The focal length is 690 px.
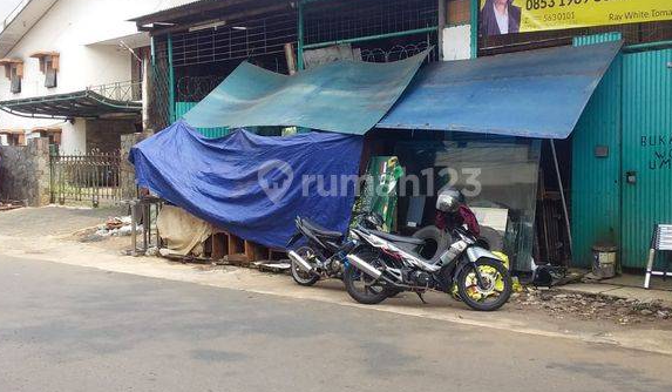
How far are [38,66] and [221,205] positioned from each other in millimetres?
20475

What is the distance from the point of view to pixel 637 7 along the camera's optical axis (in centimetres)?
896

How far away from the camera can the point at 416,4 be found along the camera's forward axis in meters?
11.8

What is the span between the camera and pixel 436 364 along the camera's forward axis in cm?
545

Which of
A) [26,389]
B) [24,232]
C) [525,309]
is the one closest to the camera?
[26,389]

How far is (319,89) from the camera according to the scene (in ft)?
39.3

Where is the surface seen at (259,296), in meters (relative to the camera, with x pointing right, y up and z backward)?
(-0.94, -1.25, -8.66)

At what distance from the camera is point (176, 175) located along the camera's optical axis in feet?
38.5

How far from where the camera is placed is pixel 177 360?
5568mm

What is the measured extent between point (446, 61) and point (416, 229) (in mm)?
2854

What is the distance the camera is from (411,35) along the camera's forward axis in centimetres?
1197

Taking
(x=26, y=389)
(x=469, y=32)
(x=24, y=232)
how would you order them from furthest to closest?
1. (x=24, y=232)
2. (x=469, y=32)
3. (x=26, y=389)

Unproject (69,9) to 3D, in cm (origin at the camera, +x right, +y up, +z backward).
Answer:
(-998, 699, -2627)

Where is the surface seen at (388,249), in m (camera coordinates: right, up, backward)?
(0.62, -0.62, -8.02)

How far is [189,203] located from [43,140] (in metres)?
10.7

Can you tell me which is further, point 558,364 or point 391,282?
point 391,282

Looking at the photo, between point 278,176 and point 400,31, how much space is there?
11.5ft

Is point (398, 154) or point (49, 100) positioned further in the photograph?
point (49, 100)

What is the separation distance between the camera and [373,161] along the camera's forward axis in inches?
418

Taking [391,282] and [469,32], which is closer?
[391,282]

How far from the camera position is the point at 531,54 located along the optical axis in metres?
9.96

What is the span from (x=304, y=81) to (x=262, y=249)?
329 cm

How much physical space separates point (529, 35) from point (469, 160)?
2.10m
